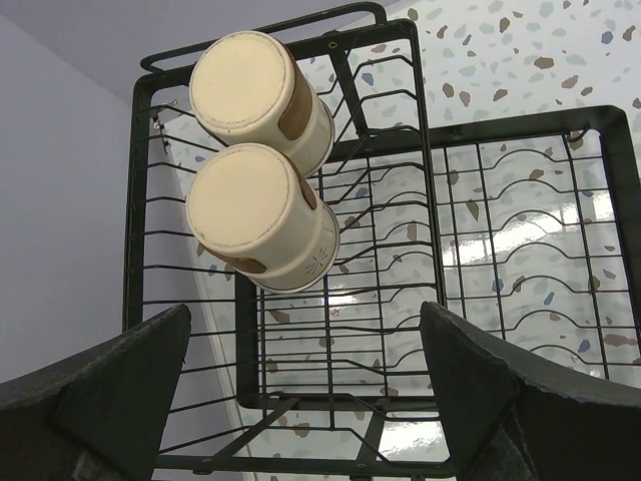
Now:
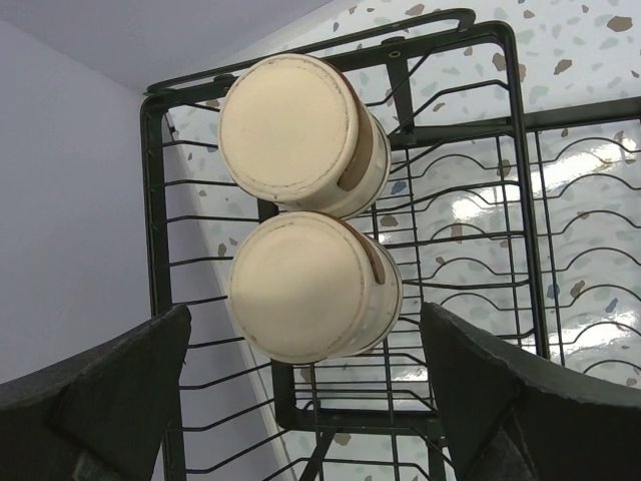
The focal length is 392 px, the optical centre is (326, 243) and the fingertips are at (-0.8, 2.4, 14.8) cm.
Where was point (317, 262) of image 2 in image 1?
[256, 176]
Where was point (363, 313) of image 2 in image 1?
[287, 212]
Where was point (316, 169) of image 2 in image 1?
[260, 109]
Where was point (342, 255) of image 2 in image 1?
[275, 168]
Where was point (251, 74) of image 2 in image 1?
[218, 44]
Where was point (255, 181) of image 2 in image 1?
[215, 120]
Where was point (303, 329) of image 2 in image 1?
[242, 225]
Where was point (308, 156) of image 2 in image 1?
[255, 100]
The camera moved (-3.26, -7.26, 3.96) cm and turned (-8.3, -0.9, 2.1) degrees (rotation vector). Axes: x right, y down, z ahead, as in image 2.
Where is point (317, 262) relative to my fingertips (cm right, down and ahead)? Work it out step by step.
Same point in image 1: (256, 176)
Lens distortion: small
With the camera's turn undone = (256, 176) rotated by (8.3, 0.9, -2.1) degrees = (256, 119)
Disparity in y = 119 - 262 = -143 px
Pixels from centre = 119 - 243 = -124 px
Depth = (focal length * move down - pixels from centre * move ahead) / disparity = (392 * (-7.26) - (-124) * 3.96) / (-143) = (-2845.92 - (-491.04)) / (-143) = -2354.88 / (-143) = 16.5 cm
Right of the camera = (x - centre x) * depth / focal length = (317 - 326) * 16.5 / 392 = -0.4 cm
Down from the camera = (y - centre y) * depth / focal length = (262 - 243) * 16.5 / 392 = 0.8 cm
Offset = (right, down, depth) - fingertips = (-0.4, 0.8, 16.5) - (-0.8, 2.4, 14.8) = (0.4, -1.6, 1.7) cm
Would the fingertips close on that exact spot? no
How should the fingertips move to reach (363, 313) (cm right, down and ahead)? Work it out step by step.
Same point in image 1: (287, 212)
Lens distortion: small
With the camera's turn undone = (287, 212) rotated by (8.3, 0.9, -2.1) degrees = (290, 155)
Disparity in y = 155 - 313 = -158 px
Pixels from centre = 155 - 243 = -88 px
Depth = (focal length * move down - pixels from centre * move ahead) / disparity = (392 * (-7.26) - (-88) * 3.96) / (-158) = (-2845.92 - (-348.48)) / (-158) = -2497.44 / (-158) = 15.8 cm
Right of the camera = (x - centre x) * depth / focal length = (363 - 326) * 15.8 / 392 = 1.5 cm
Down from the camera = (y - centre y) * depth / focal length = (313 - 243) * 15.8 / 392 = 2.8 cm
Offset = (right, down, depth) - fingertips = (1.5, 2.8, 15.8) - (-0.8, 2.4, 14.8) = (2.3, 0.4, 1.0) cm
Would the fingertips close on that exact spot? maybe
